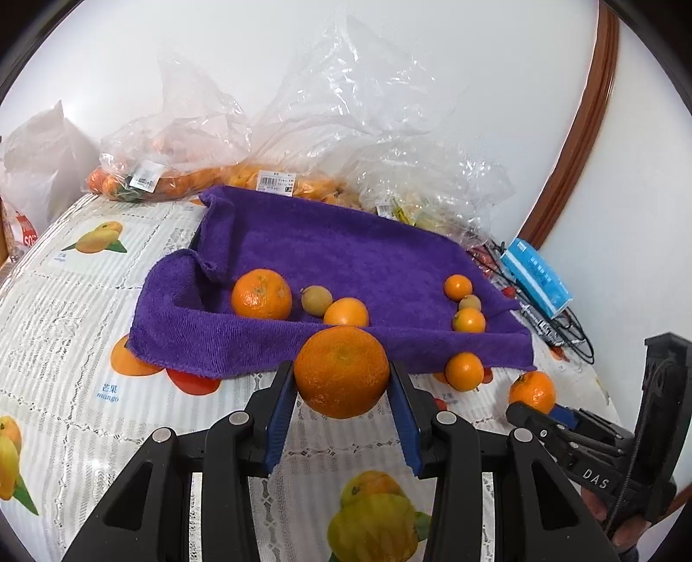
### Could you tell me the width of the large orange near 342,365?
3.9 cm

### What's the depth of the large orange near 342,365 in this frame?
10.0 cm

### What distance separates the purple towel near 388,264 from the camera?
31.5 cm

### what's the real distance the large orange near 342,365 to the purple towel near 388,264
23.2 cm

